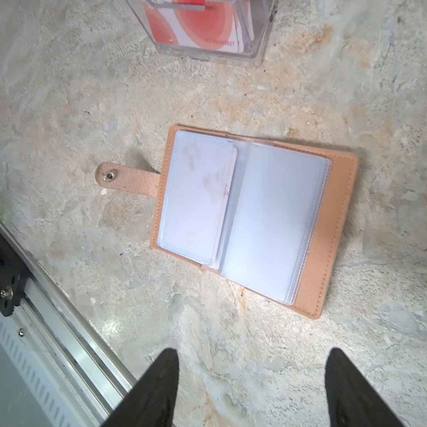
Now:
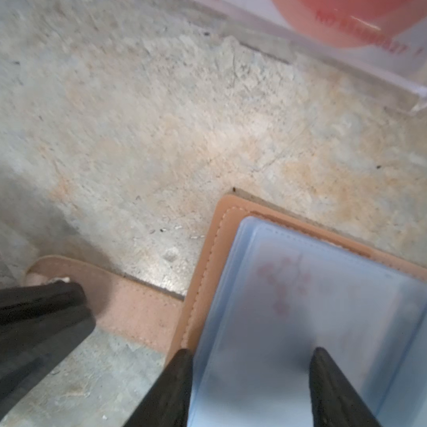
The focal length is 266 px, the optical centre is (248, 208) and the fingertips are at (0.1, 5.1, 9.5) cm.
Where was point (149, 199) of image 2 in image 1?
[164, 126]
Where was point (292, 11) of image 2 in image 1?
[198, 41]
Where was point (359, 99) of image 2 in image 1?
[235, 68]
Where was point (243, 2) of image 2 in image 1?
[185, 44]
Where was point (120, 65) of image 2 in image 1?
[156, 77]
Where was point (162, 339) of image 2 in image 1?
[155, 192]
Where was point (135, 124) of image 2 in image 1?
[160, 98]
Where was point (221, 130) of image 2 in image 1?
[187, 93]
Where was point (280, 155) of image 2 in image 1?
[207, 98]
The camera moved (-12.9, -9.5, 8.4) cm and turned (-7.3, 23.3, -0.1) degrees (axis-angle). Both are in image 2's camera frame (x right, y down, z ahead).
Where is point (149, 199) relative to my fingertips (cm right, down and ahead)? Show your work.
Same point in image 1: (164, 126)
Lens distortion: small
Corrected for the turn = (164, 126) rotated by (7.3, -23.3, 0.1) degrees = (8, 58)
Disparity in x = 8 − 149 = -141 px
Pixels from centre = 8 − 248 = -240 px
Depth = (focal length × move right − pixels from centre × move ahead) / disparity = (266 × (-12.9) − (-240) × 8.4) / (-141) = (-3431.4 − (-2016)) / (-141) = -1415.4 / (-141) = 10.0 cm
Right of the camera = (x − centre x) × depth / focal length = (149 − 248) × 10.0 / 266 = -3.7 cm
Down from the camera = (y − centre y) × depth / focal length = (199 − 208) × 10.0 / 266 = -0.3 cm
From the fingertips = (right, down, depth) − fingertips = (-3.7, -0.3, 10.0) − (0.1, 5.1, 9.5) = (-3.8, -5.4, 0.5) cm
Would the fingertips close on that exact spot? no
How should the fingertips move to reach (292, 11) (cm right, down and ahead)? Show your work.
Same point in image 1: (198, 41)
Lens distortion: small
Corrected for the turn = (198, 41) rotated by (7.3, -23.3, 0.1) degrees = (55, -52)
Disparity in x = 55 − 292 = -237 px
Pixels from centre = 55 − 248 = -193 px
Depth = (focal length × move right − pixels from centre × move ahead) / disparity = (266 × (-12.9) − (-193) × 8.4) / (-237) = (-3431.4 − (-1621.2)) / (-237) = -1810.2 / (-237) = 7.6 cm
Right of the camera ≈ 1.3 cm
Down from the camera ≈ -5.3 cm
From the fingertips = (right, down, depth) − fingertips = (1.3, -5.3, 7.6) − (0.1, 5.1, 9.5) = (1.2, -10.4, -1.9) cm
Would the fingertips close on that exact spot? no
